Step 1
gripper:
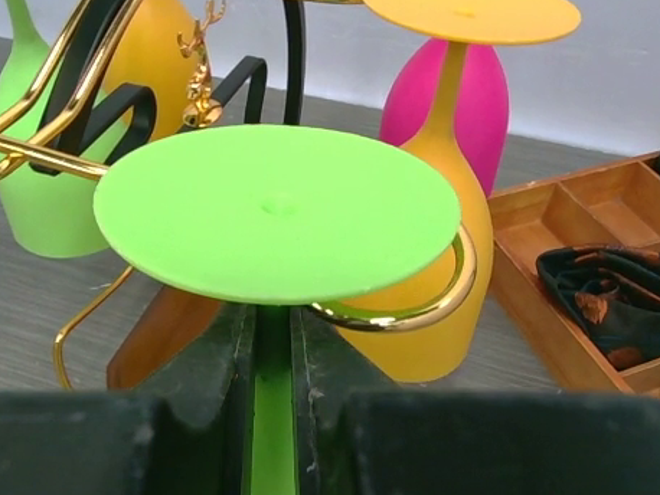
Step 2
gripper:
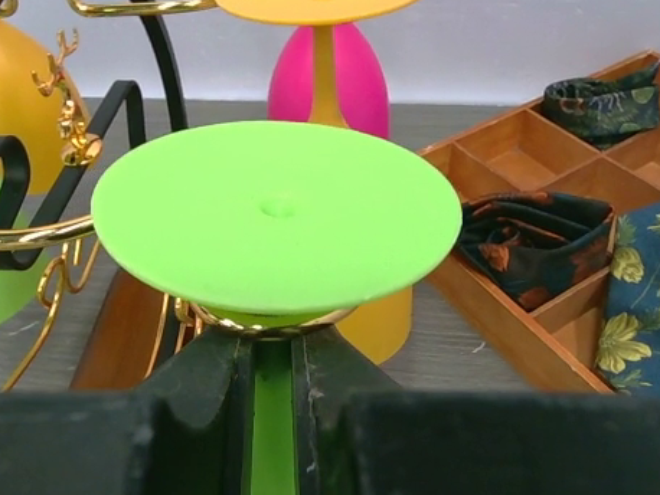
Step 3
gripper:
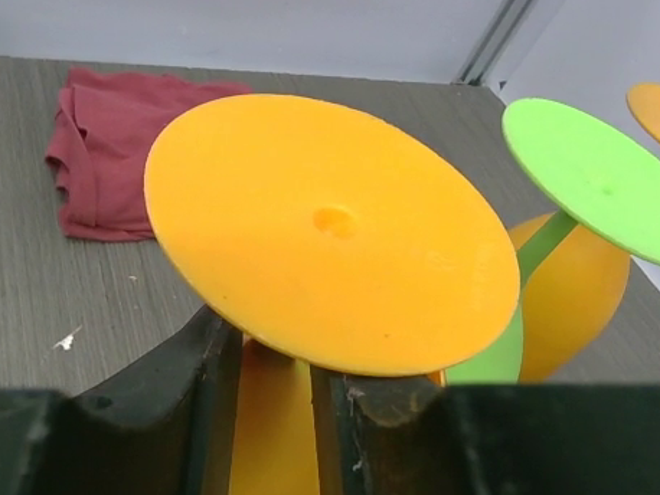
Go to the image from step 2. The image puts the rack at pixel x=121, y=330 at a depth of 402 mm.
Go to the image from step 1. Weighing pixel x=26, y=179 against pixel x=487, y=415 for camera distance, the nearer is pixel x=487, y=415.
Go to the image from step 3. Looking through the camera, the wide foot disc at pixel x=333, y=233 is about 107 mm away.
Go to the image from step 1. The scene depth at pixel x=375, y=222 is 117 mm.
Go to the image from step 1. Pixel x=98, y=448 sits 32 mm from the camera.
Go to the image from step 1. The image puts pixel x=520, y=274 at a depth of 417 mm.
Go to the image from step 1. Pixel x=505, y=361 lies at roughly 418 mm from the camera.
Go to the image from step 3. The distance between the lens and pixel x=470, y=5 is 770 mm.
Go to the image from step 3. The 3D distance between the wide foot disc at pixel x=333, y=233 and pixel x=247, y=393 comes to 39 mm.
